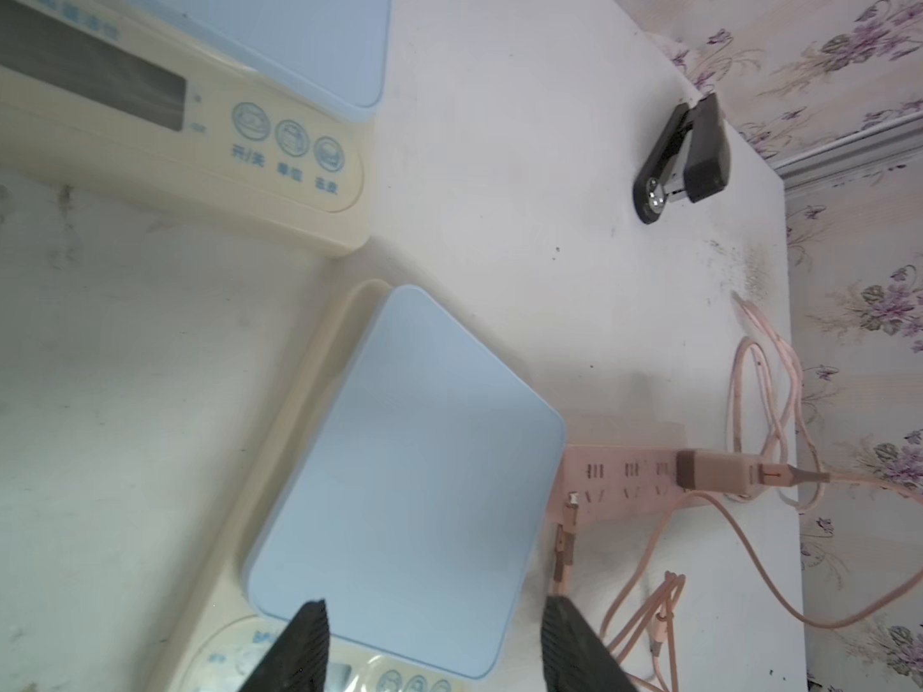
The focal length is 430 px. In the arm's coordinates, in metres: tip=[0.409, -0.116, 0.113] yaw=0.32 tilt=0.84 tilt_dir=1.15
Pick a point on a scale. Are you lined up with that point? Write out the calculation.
Scale: pixel (385, 519)
Going straight down, the gripper lands at: (323, 552)
Error right in the picture: about 0.024 m
Error up in the picture: about 0.008 m
Picture right, in the arm's axes = (cos(yaw), sin(yaw)) = (cos(0.32), sin(0.32)) = (0.949, 0.315)
Picture up, in the arm's axes = (-sin(yaw), cos(yaw)) = (-0.315, 0.949)
Move = error right * picture right + error up * picture up = 0.024 * (0.949, 0.315) + 0.008 * (-0.315, 0.949) = (0.020, 0.015) m
Goal = tip + move = (0.409, -0.116) + (0.020, 0.015) = (0.429, -0.101) m
Distance to move = sqrt(0.020^2 + 0.015^2) = 0.025 m
Lined up (within 0.02 m)? 0.025 >= 0.02, so no
